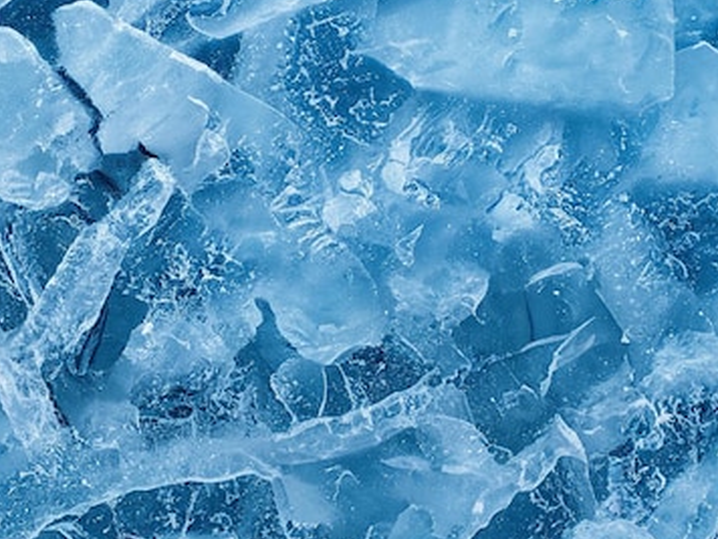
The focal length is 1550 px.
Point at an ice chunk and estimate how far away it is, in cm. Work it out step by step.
Position in the image: (71, 307)
Edge pixels: (9, 420), (158, 162)
Size in the image = sqrt((158 - 9)^2 + (420 - 162)^2) = 298 px
Real size ≈ 23.8 cm
Distance from the camera = focal length * real size / size in the image = 1550 * 23.8 / 298 = 123.8 cm
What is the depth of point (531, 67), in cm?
124.4
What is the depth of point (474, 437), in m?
1.260
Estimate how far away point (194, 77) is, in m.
1.224
